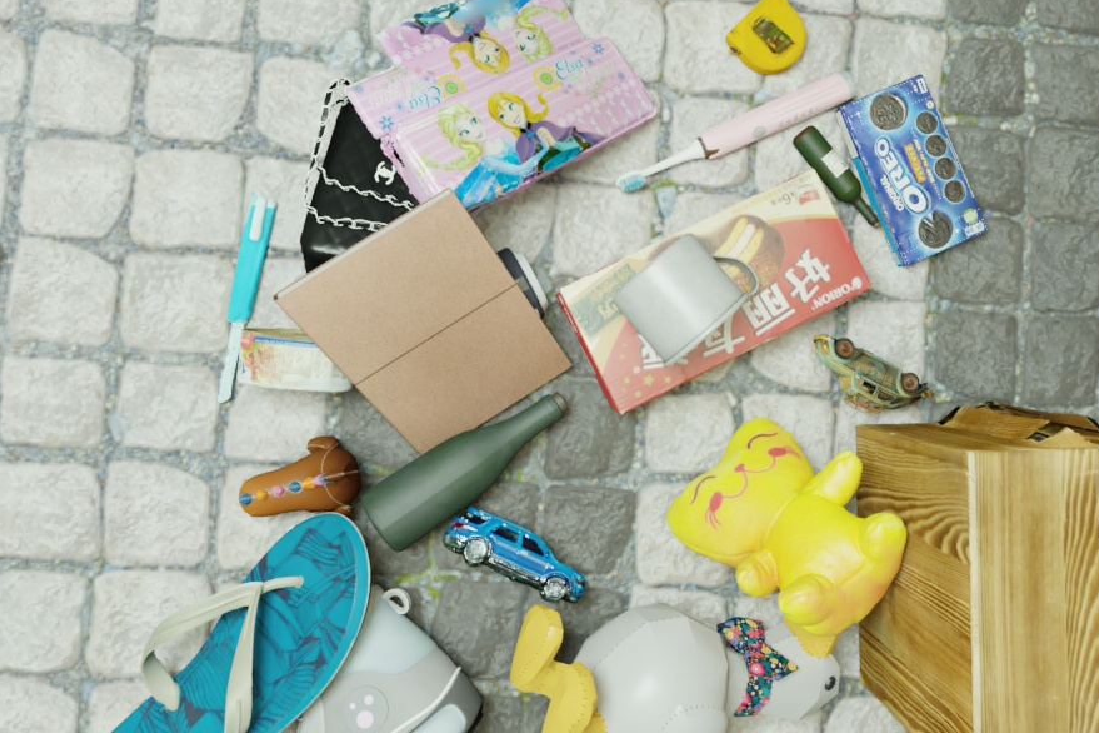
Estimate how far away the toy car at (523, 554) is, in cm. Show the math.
Opposite edges: (450, 524), (585, 586)
True size ~ 11.8 cm
Apparent size = sqrt((585 - 450)**2 + (586 - 524)**2) = 149 px
Focal length ~ 1150 px
Distance from the camera = focal length * true size / apparent size = 1150 * 11.8 / 149 = 91.1 cm
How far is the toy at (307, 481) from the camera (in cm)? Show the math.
Opposite edges: (239, 488), (361, 485)
True size ~ 9.3 cm
Apparent size = sqrt((361 - 239)**2 + (488 - 485)**2) = 122 px
Distance from the camera = focal length * true size / apparent size = 1150 * 9.3 / 122 = 87.7 cm
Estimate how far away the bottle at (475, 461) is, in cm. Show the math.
Opposite edges: (374, 527), (566, 399)
True size ~ 18.3 cm
Apparent size = sqrt((566 - 374)**2 + (527 - 399)**2) = 231 px
Distance from the camera = focal length * true size / apparent size = 1150 * 18.3 / 231 = 91.1 cm
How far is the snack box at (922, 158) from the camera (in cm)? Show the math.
Opposite edges: (877, 91), (945, 250)
True size ~ 15.0 cm
Apparent size = sqrt((945 - 877)**2 + (250 - 91)**2) = 173 px
Distance from the camera = focal length * true size / apparent size = 1150 * 15.0 / 173 = 99.7 cm
